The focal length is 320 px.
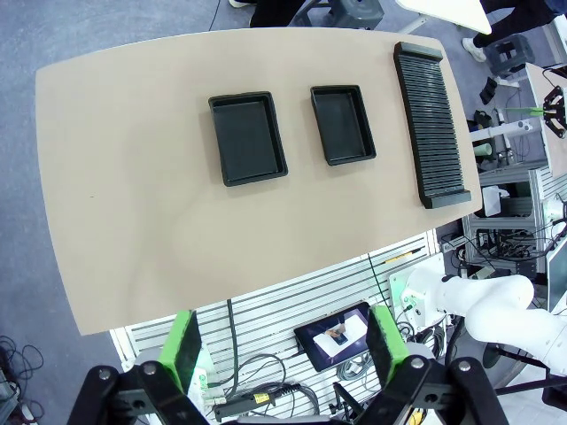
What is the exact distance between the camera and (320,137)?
2.389 feet

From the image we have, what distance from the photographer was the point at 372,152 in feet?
2.44

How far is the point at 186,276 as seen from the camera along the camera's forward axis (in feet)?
2.06

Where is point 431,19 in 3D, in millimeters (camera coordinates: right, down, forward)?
(1234, -1640, 2102)

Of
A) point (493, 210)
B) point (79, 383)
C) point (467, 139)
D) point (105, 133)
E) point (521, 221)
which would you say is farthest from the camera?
point (493, 210)

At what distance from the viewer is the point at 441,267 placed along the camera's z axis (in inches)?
40.05

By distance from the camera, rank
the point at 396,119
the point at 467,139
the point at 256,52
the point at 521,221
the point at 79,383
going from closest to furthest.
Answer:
1. the point at 256,52
2. the point at 396,119
3. the point at 467,139
4. the point at 79,383
5. the point at 521,221

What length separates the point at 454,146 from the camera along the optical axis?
85.8 centimetres

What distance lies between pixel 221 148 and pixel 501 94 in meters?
2.97

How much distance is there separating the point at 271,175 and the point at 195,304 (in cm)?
31.2

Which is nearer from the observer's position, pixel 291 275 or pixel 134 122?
pixel 134 122

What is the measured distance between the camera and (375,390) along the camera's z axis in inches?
37.44

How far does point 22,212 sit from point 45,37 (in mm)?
931

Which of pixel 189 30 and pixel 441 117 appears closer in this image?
pixel 441 117

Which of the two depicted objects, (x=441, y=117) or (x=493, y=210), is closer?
(x=441, y=117)

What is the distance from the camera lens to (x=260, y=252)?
26.82 inches

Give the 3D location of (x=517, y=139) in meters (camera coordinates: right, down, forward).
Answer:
(2.247, -0.740, 2.421)

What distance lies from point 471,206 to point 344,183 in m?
0.49

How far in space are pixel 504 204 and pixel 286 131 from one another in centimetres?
193.2

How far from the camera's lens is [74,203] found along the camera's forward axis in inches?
21.58

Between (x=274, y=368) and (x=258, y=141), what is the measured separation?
61.7cm

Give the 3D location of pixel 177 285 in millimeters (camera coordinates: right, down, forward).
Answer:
(-218, 142, 621)

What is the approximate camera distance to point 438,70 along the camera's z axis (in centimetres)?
84.1
